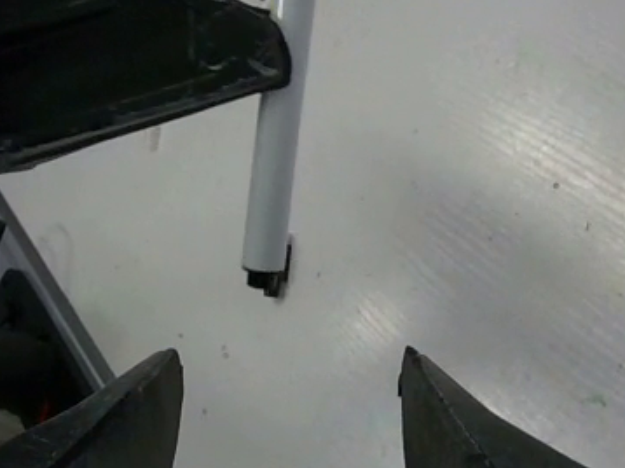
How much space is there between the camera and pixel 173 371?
0.458 ft

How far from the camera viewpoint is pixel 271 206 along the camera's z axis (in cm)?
15.1

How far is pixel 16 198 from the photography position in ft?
2.07

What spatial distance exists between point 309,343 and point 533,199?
0.15m

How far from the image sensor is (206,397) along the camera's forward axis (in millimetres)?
438

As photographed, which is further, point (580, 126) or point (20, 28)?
point (580, 126)

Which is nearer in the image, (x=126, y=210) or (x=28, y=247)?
(x=126, y=210)

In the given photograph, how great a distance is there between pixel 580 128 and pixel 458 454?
279mm

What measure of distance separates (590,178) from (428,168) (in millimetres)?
87

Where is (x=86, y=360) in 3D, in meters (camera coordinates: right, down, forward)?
(-0.170, 0.096, 0.511)

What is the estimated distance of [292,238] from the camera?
42.5 cm

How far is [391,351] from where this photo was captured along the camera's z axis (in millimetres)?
366

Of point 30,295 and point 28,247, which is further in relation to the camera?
point 28,247

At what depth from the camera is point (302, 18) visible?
0.478 feet

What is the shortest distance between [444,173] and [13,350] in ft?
1.11

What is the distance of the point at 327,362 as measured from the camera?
1.276 feet

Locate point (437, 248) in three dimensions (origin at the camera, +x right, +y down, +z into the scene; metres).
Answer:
(0.066, 0.008, 0.364)

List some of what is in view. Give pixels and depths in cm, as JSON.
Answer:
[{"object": "white pen", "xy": [276, 110], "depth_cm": 14.9}]
